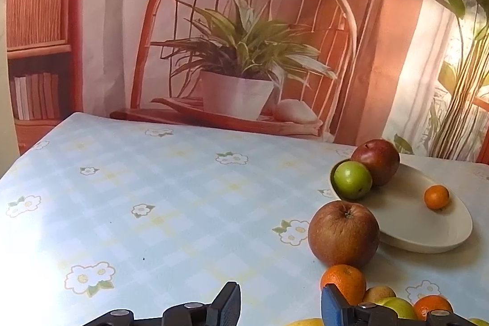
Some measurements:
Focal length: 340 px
Prompt: Quick check: width of the green apple at (351, 177)? Answer in a sentence.
Response: A grasp on the green apple at (351, 177) requires a jaw opening of about 4.6 cm.

Prompt: How do the cream plate and the large russet-brown apple at (344, 232) compare, which is closer to the camera? Answer in a sentence.
Response: For the cream plate versus the large russet-brown apple at (344, 232), closer to the camera is the large russet-brown apple.

Prompt: For my depth test, please say which of the green apple at (351, 177) and the small orange mandarin at (348, 279) is the farther object. Answer in a sentence.
Response: Of the green apple at (351, 177) and the small orange mandarin at (348, 279), the more distant from the viewpoint is the green apple.

